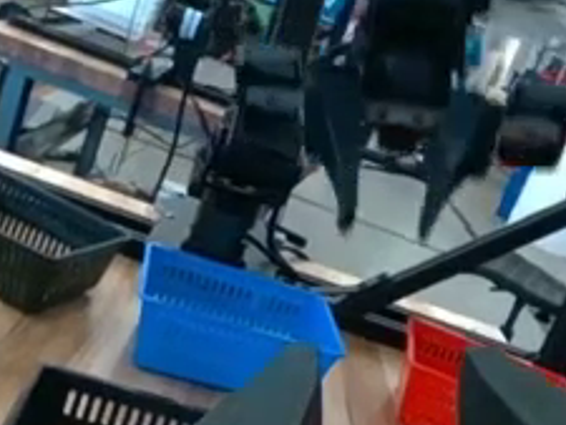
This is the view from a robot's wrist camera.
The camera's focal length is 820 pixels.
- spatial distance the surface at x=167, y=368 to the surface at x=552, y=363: 40.2 cm.
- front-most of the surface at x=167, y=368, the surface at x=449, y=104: The surface at x=449, y=104.
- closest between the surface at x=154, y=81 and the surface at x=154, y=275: The surface at x=154, y=275.
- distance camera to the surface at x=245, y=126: 73.8 cm.
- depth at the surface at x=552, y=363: 78.6 cm.
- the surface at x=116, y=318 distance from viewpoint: 64.7 cm.
